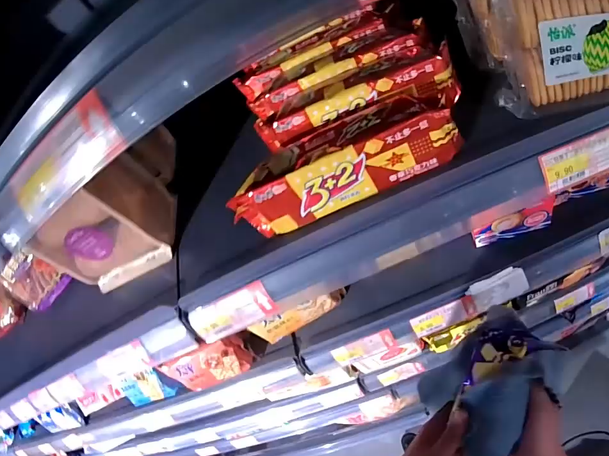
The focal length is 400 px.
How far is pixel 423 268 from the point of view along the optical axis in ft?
1.77

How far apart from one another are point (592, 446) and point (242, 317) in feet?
4.48

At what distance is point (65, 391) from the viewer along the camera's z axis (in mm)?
468

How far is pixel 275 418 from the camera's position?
94.2 cm

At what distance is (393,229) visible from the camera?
32.5 cm

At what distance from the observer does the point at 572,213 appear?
1.558ft

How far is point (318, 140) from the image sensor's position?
1.069ft

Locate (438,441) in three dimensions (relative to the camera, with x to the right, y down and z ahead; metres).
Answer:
(0.125, 0.208, 0.325)

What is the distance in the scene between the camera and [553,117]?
28.8cm

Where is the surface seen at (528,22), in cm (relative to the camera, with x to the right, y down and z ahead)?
(16.0, -16.1, 23.2)

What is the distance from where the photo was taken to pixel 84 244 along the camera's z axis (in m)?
0.39

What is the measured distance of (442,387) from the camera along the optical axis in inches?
15.89

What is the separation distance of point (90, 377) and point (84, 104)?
41.1cm

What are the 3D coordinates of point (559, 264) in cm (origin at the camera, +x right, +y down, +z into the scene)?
(35.3, 4.5, 46.5)
